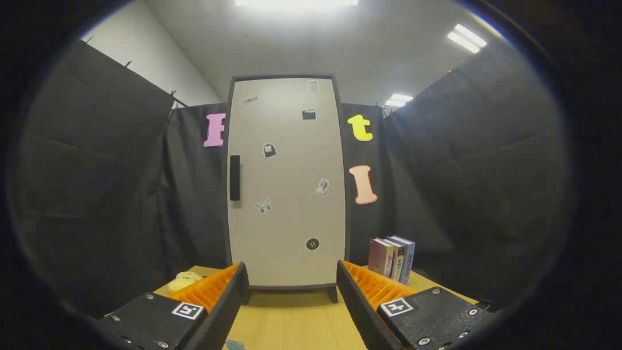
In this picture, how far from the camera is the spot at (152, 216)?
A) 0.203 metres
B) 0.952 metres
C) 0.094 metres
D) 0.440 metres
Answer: B) 0.952 metres
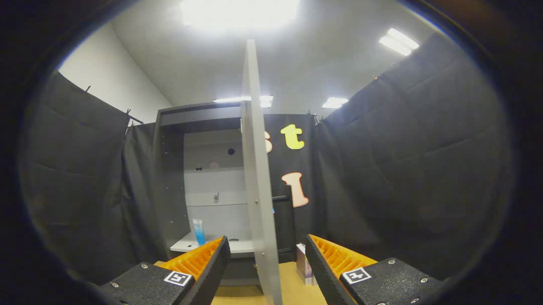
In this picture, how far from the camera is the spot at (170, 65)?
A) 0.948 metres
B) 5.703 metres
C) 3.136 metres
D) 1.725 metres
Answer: D) 1.725 metres
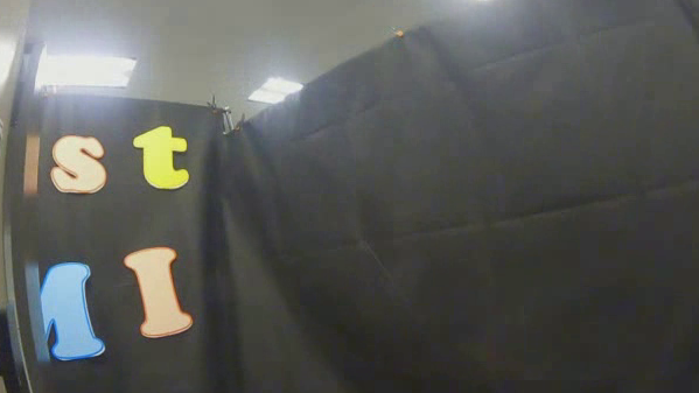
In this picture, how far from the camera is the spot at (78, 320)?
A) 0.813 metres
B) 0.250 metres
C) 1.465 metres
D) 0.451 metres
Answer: A) 0.813 metres
